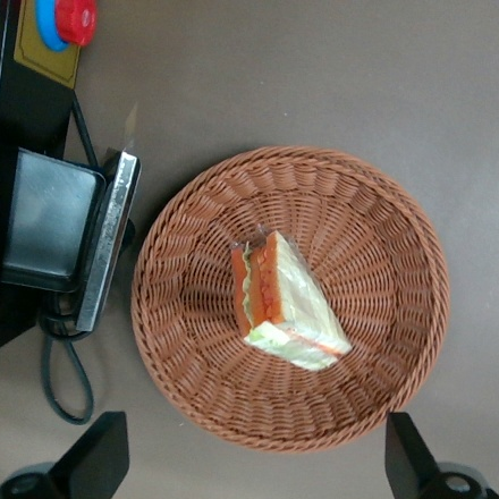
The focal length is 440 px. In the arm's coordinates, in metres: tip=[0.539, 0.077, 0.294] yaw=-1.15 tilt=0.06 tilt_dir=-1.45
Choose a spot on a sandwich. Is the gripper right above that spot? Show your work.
Sandwich: at (285, 299)
Where the gripper would land: (262, 303)
Error right in the picture: about 0.018 m
Error up in the picture: about 0.003 m
Picture right, in the arm's axes = (cos(yaw), sin(yaw)) = (cos(-1.15), sin(-1.15)) = (0.408, -0.913)
Picture up, in the arm's axes = (-sin(yaw), cos(yaw)) = (0.913, 0.408)
Move = error right * picture right + error up * picture up = 0.018 * (0.408, -0.913) + 0.003 * (0.913, 0.408) = (0.010, -0.015) m
New position = tip + move = (0.539, 0.077) + (0.010, -0.015) = (0.549, 0.062) m
Length of the move = sqrt(0.010^2 + (-0.015)^2) = 0.018 m
Lined up (within 0.02 m)? 0.018 < 0.02, so yes
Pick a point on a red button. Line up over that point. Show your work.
Red button: at (64, 17)
Where the gripper would land: (262, 303)
Error right in the picture: about -0.138 m
Error up in the picture: about 0.211 m
Picture right, in the arm's axes = (cos(yaw), sin(yaw)) = (cos(-1.15), sin(-1.15)) = (0.408, -0.913)
Picture up, in the arm's axes = (-sin(yaw), cos(yaw)) = (0.913, 0.408)
Move = error right * picture right + error up * picture up = -0.138 * (0.408, -0.913) + 0.211 * (0.913, 0.408) = (0.136, 0.212) m
New position = tip + move = (0.539, 0.077) + (0.136, 0.212) = (0.675, 0.289) m
Length of the move = sqrt(0.136^2 + 0.212^2) = 0.252 m
Lined up before the move (within 0.02 m)? 0.252 >= 0.02, so no
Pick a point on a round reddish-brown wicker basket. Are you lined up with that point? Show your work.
Round reddish-brown wicker basket: at (381, 260)
Where the gripper would land: (262, 303)
Error right in the picture: about 0.119 m
Error up in the picture: about 0.017 m
Picture right, in the arm's axes = (cos(yaw), sin(yaw)) = (cos(-1.15), sin(-1.15)) = (0.408, -0.913)
Picture up, in the arm's axes = (-sin(yaw), cos(yaw)) = (0.913, 0.408)
Move = error right * picture right + error up * picture up = 0.119 * (0.408, -0.913) + 0.017 * (0.913, 0.408) = (0.064, -0.102) m
New position = tip + move = (0.539, 0.077) + (0.064, -0.102) = (0.603, -0.025) m
Length of the move = sqrt(0.064^2 + (-0.102)^2) = 0.120 m
Lined up (within 0.02 m)? 0.120 >= 0.02, so no
